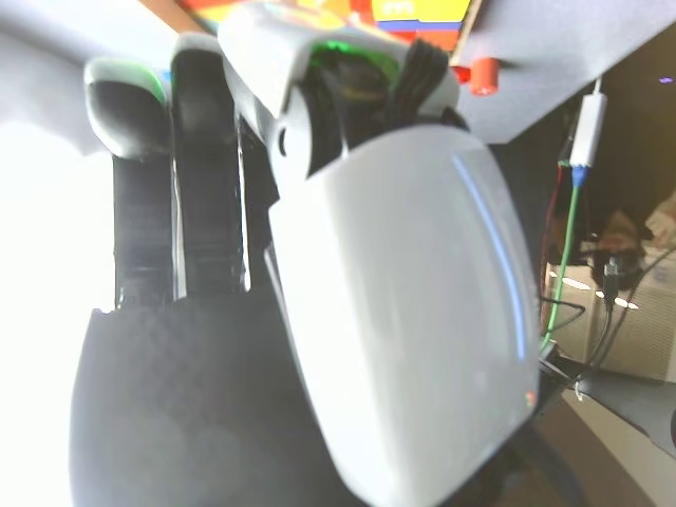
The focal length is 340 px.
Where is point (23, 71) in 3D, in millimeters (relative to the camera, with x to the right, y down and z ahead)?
(-317, -202, 313)

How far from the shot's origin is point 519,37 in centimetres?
29.8

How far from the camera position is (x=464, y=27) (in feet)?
0.780

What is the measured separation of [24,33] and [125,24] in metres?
0.108

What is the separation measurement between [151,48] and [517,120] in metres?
0.520

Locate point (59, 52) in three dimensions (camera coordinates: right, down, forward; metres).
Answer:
(-0.303, -0.238, 0.340)

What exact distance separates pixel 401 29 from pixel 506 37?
0.133m

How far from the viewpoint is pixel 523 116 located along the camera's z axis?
513 mm

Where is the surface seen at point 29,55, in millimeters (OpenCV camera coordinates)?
(-317, -221, 317)

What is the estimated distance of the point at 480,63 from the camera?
0.341m

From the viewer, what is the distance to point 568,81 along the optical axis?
0.382m

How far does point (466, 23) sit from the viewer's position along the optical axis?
23.1cm

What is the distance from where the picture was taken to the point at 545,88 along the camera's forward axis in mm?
403

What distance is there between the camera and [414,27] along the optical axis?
234mm

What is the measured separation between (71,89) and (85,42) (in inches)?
2.58

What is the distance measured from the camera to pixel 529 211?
88.1cm
